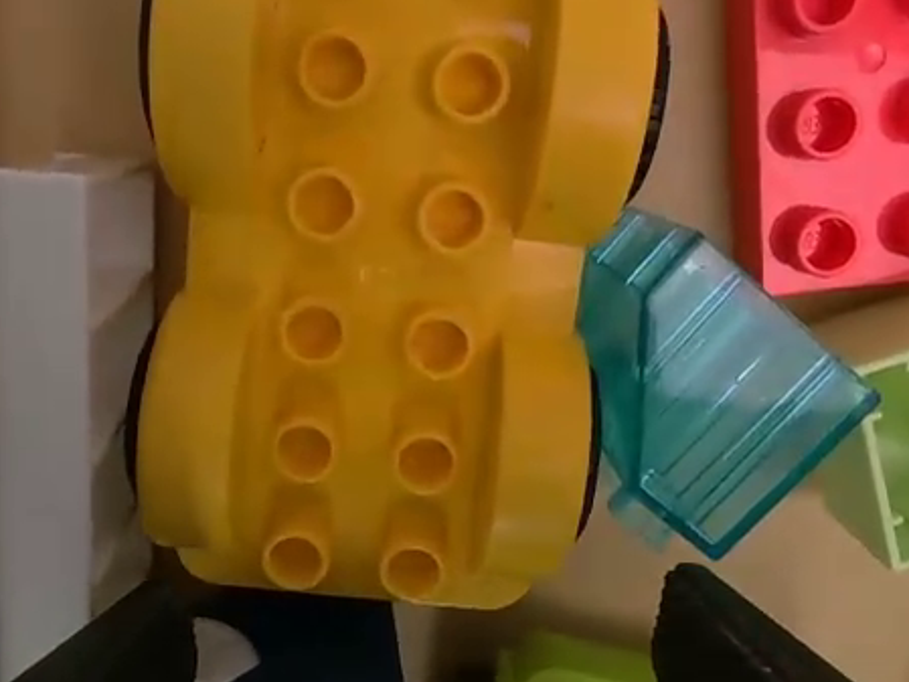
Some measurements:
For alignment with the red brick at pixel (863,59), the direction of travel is right.
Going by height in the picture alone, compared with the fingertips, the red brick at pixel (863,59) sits higher.
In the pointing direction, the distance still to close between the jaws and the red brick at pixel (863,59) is 44 mm.
